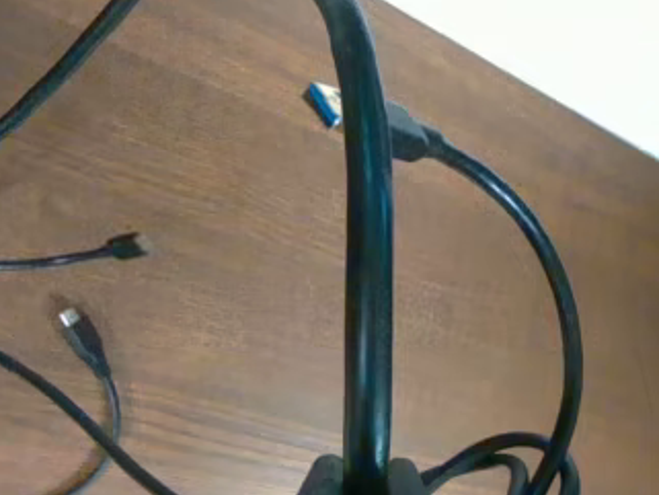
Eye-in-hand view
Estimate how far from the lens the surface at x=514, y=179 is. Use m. approx. 0.673 m
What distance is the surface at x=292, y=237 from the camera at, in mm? approx. 551 mm
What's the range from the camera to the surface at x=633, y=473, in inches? approx. 28.0 in
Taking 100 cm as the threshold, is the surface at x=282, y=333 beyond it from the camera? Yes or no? no
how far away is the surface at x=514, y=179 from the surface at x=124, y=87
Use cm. approx. 38.3 cm
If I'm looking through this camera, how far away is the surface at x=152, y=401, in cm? approx. 48.6 cm
